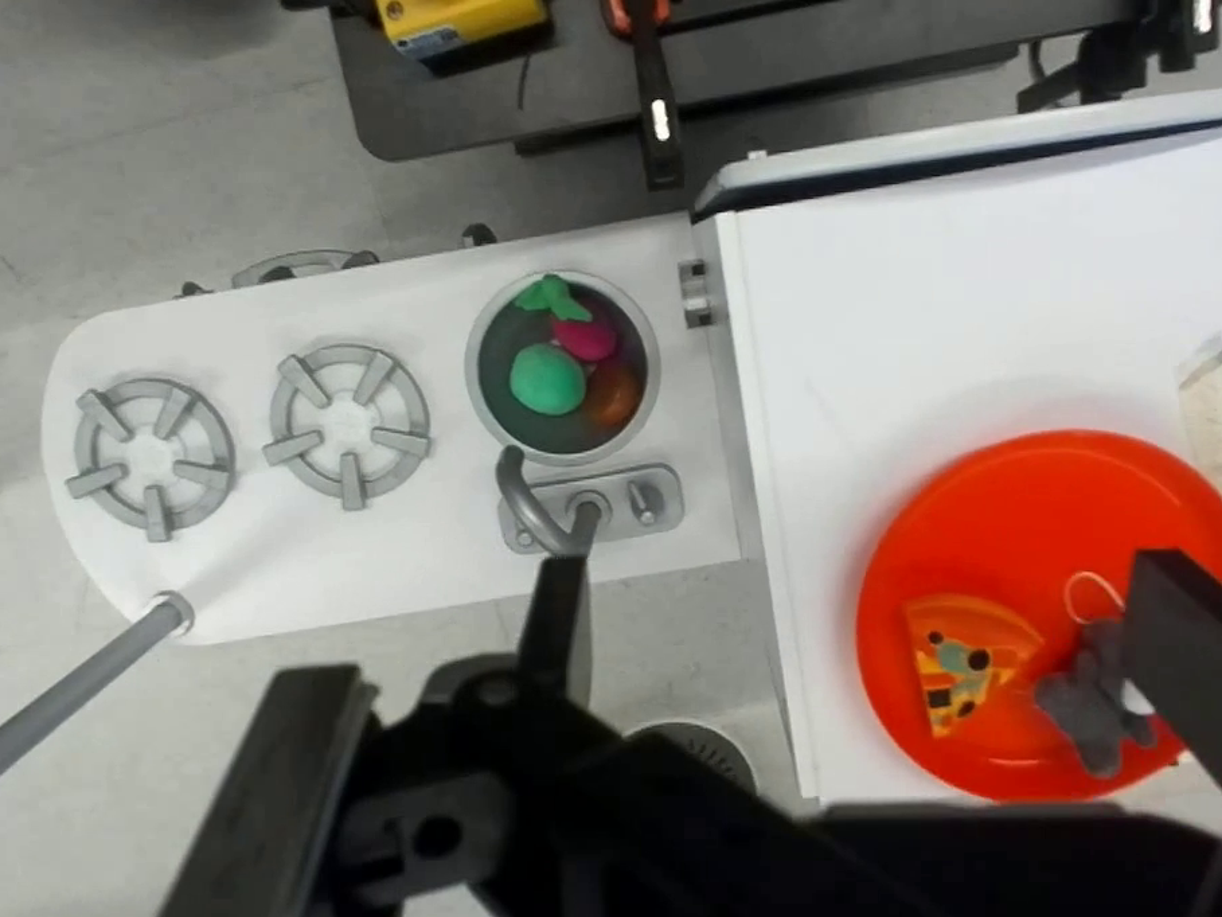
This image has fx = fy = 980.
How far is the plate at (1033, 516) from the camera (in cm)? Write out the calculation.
Physical span ≈ 18.4 cm
Opposite edges: (956, 787), (1134, 438)
Span in pixels = √((1134 − 956)² + (787 − 438)²) = 392 px
Depth = focal length × physical span ÷ span in pixels = 980 × 18.4 ÷ 392 = 46.0 cm
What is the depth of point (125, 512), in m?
0.854
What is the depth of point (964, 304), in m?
0.445
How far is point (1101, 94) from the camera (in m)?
0.571
